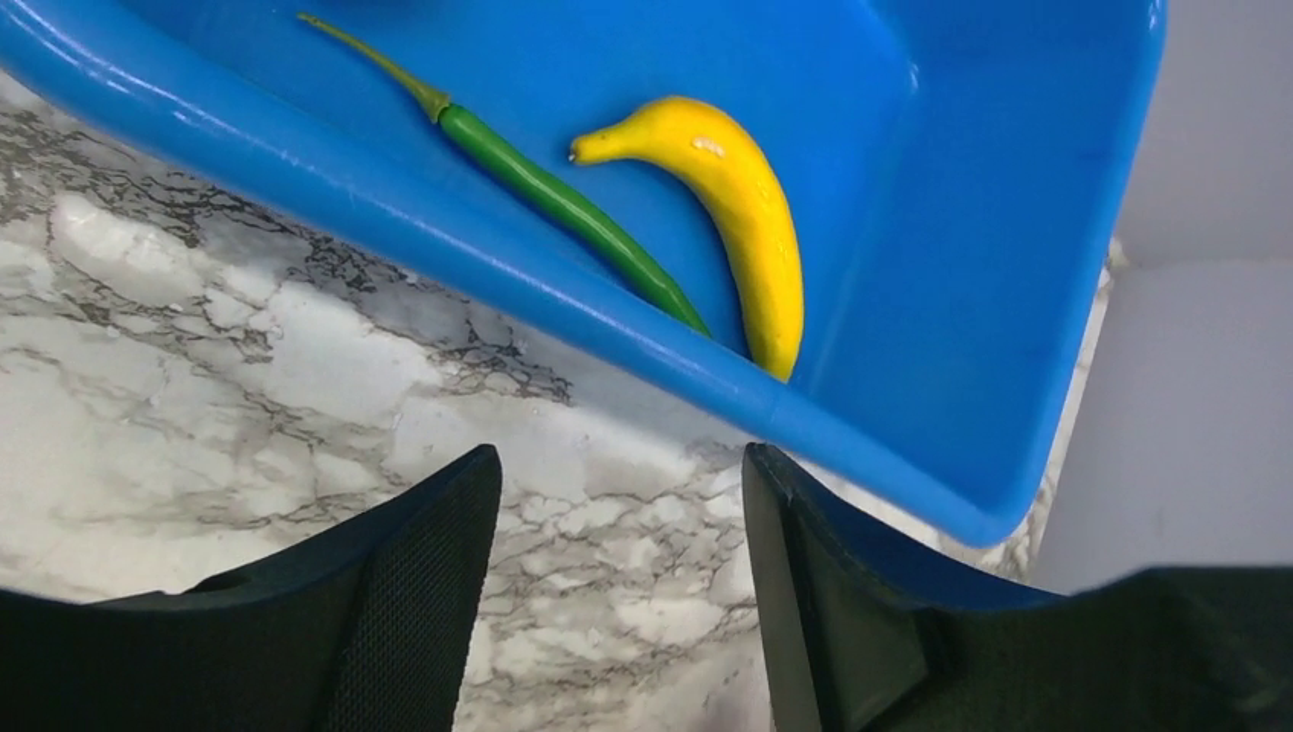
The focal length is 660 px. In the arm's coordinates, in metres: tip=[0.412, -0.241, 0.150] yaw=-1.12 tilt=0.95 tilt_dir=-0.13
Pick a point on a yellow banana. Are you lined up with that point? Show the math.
Yellow banana: pixel (680, 133)
Spot straight below the gripper: (414, 387)
Error right in the picture ≈ 0.102 m
Error up in the picture ≈ 0.102 m
Picture right, in the arm's axes = (cos(yaw), sin(yaw)) = (cos(-1.12), sin(-1.12)) = (0.436, -0.900)
Picture up, in the arm's axes = (-sin(yaw), cos(yaw)) = (0.900, 0.436)
Move = error right * picture right + error up * picture up = 0.102 * (0.436, -0.900) + 0.102 * (0.900, 0.436) = (0.136, -0.047) m
New position = tip + move = (0.412, -0.241) + (0.136, -0.047) = (0.548, -0.288) m
Length of the move = sqrt(0.136^2 + (-0.047)^2) = 0.144 m
Lined up (within 0.02 m)? 0.144 >= 0.02, so no
